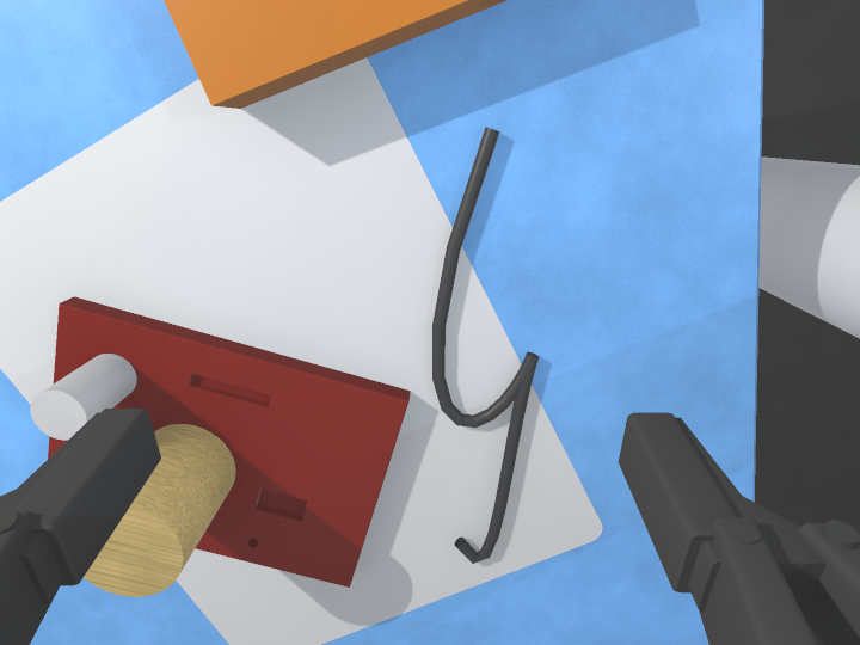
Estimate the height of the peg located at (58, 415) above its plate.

approx. 1.6 inches

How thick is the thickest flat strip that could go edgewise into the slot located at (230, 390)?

approx. 0.3 inches

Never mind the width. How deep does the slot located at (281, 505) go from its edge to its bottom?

approx. 0.2 inches

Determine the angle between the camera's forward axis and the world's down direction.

approx. 19°

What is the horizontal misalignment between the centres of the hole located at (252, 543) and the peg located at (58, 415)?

approx. 4.5 inches

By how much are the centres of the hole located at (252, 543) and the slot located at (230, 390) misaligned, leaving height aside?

approx. 3.6 inches

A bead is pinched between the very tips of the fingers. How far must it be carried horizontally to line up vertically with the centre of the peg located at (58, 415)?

approx. 6.2 inches

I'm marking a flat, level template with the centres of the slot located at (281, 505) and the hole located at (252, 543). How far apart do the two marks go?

approx. 1.2 inches

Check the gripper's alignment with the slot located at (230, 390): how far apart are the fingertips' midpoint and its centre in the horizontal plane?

approx. 4.3 inches

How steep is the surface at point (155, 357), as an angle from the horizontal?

approx. 0°

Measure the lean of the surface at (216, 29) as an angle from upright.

approx. 90°

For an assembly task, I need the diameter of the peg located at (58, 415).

approx. 0.9 inches

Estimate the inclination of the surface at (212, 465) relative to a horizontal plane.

approx. 90°

